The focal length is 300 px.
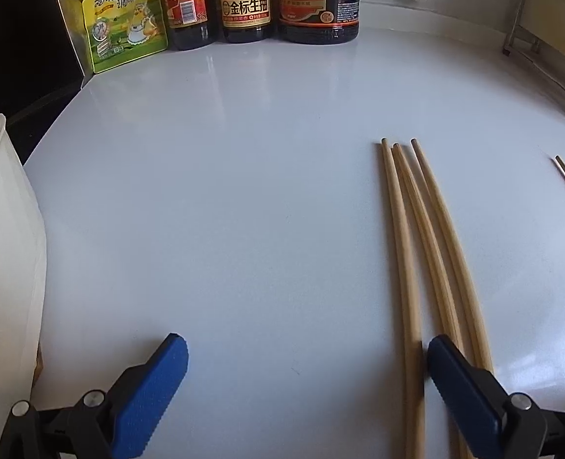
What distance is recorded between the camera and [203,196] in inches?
6.54

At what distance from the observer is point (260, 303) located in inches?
4.98

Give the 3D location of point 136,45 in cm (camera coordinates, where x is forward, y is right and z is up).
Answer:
(33.0, -21.0, 26.3)

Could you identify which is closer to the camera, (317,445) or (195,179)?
(317,445)

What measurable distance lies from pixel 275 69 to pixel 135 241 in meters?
0.208

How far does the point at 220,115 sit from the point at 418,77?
7.68 inches

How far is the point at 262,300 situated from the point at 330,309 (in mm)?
30

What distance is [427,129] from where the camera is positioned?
19.5 centimetres

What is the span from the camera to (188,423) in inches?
3.82

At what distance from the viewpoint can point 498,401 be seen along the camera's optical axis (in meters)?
0.057

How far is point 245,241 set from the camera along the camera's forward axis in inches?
5.75

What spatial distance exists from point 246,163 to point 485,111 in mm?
222

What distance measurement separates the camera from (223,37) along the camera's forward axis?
1.139 ft

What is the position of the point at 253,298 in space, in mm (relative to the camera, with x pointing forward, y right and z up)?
(128, -13, -30)

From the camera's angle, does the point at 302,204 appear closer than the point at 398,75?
Yes

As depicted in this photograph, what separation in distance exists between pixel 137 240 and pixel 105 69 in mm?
365

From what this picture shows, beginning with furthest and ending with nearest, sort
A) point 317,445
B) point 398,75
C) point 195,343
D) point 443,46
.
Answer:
1. point 443,46
2. point 398,75
3. point 195,343
4. point 317,445

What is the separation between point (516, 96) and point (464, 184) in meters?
0.217

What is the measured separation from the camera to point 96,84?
1.038ft

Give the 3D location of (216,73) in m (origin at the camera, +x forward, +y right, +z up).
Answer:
(0.270, -0.069, 0.159)

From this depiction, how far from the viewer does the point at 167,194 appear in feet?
0.559

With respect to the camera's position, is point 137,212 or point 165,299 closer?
point 165,299

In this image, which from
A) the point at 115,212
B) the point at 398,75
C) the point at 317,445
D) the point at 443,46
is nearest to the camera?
the point at 317,445
